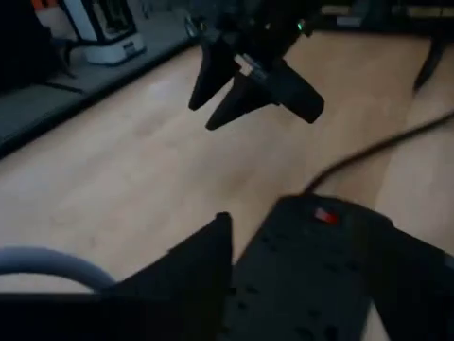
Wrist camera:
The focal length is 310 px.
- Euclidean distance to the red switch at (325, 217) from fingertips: 6.2 inches
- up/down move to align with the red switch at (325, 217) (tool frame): down 2.7 inches
